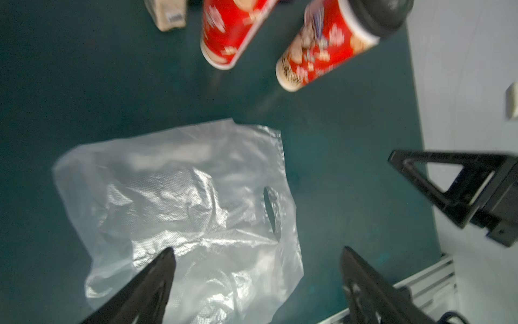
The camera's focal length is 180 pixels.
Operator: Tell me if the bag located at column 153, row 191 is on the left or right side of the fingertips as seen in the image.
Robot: left
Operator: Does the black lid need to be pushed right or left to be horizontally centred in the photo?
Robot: left
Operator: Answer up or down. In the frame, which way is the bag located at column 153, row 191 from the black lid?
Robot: down
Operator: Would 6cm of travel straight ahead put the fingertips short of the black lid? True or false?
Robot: true
